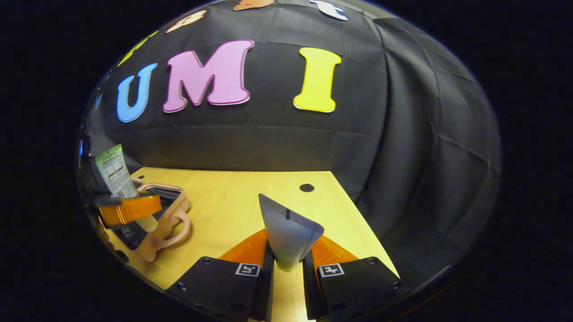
distance between the wooden table at (233, 201) and the white tube at (288, 237)	40.5 centimetres
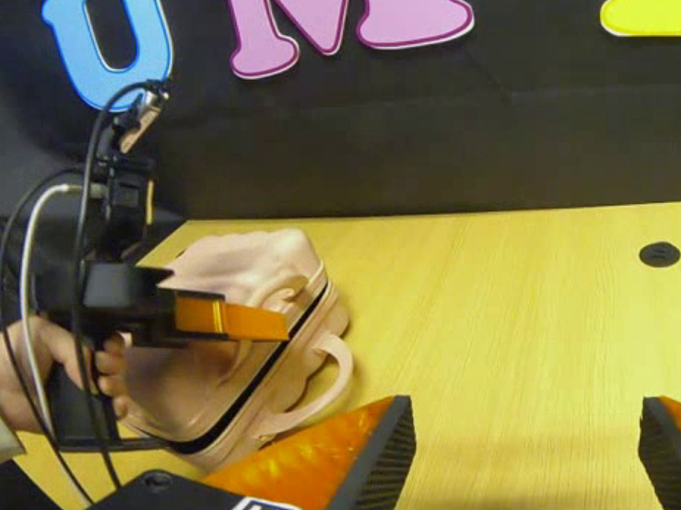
distance between the worktop at (527, 366) and the pink suitcase at (233, 352)	29.7 centimetres
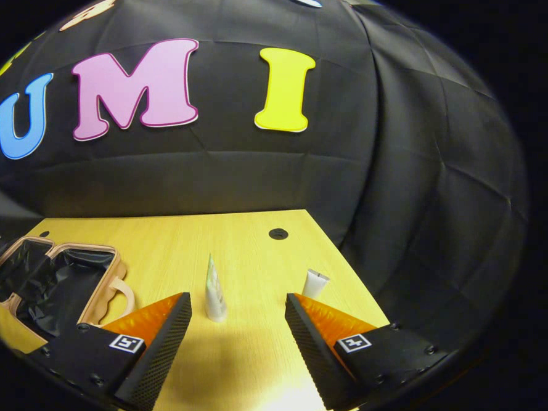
distance between the spot at pixel (365, 259) and the upright tube at (214, 292)	72.1 centimetres
